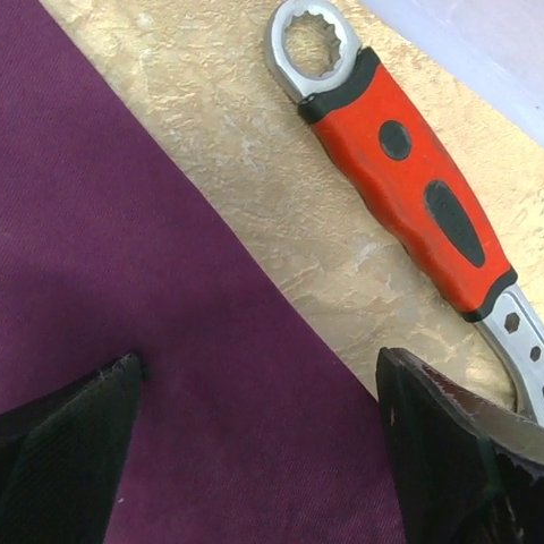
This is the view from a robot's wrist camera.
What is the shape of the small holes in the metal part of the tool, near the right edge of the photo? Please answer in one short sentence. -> The small holes are hexagonal.
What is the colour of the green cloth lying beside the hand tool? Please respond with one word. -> Purple
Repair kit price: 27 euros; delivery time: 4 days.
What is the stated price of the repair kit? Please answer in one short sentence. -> The repair kit costs 27 euros.
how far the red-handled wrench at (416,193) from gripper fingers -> about 7.8 cm
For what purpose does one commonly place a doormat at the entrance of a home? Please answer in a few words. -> Wiping dirt from shoes
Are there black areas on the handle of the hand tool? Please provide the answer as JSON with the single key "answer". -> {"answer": "yes"}
